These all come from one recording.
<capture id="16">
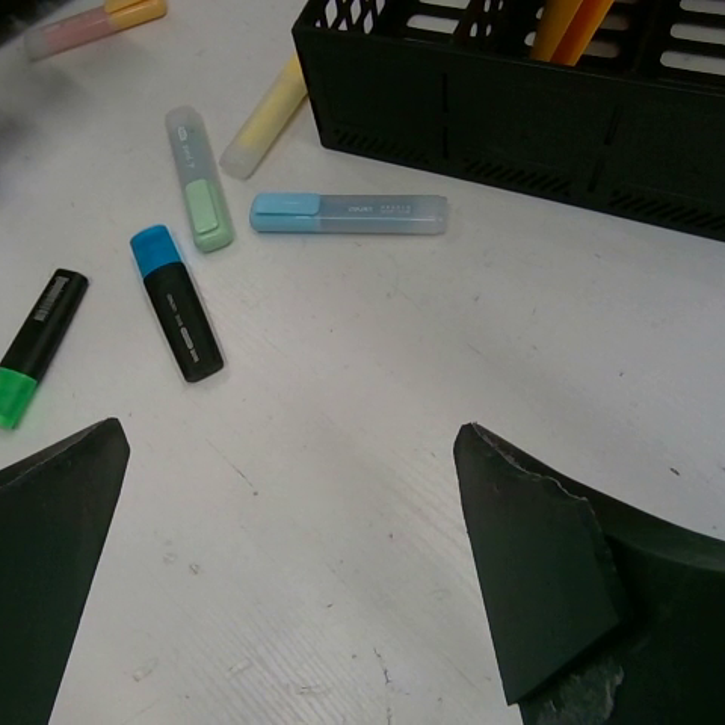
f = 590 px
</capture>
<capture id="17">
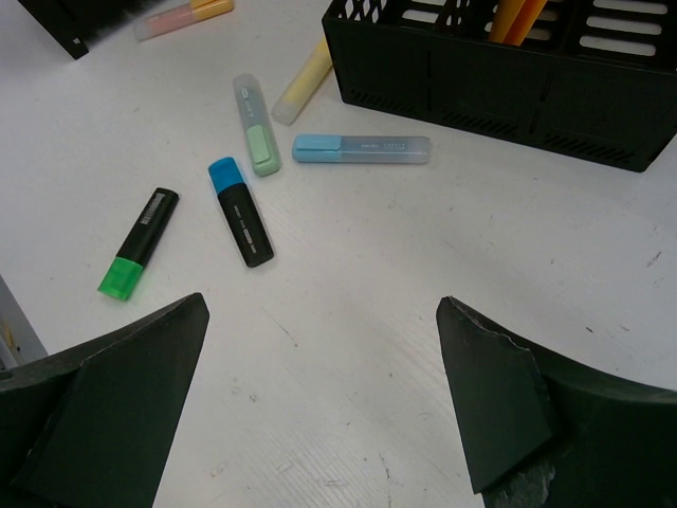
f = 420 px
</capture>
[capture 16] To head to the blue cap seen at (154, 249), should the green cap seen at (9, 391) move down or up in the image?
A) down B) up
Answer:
B)
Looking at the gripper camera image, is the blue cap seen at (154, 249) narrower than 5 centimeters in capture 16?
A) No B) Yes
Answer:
B)
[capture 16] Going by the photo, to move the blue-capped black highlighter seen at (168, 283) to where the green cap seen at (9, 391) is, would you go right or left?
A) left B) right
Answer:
A)
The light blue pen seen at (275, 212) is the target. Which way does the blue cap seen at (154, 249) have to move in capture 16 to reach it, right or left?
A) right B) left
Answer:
A)
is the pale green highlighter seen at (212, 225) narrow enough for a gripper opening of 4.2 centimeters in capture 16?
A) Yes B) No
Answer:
A)
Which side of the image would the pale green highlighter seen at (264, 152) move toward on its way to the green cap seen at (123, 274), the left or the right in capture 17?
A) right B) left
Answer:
B)
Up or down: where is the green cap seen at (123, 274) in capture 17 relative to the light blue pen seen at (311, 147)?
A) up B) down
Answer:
B)
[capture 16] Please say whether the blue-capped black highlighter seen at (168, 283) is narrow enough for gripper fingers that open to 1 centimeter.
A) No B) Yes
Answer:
A)
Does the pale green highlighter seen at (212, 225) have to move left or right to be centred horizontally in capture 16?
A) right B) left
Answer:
A)
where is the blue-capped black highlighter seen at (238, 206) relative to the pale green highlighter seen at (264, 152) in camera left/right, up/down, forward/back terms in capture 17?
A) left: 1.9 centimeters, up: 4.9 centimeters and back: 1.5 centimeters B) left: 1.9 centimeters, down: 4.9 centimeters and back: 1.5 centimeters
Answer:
B)
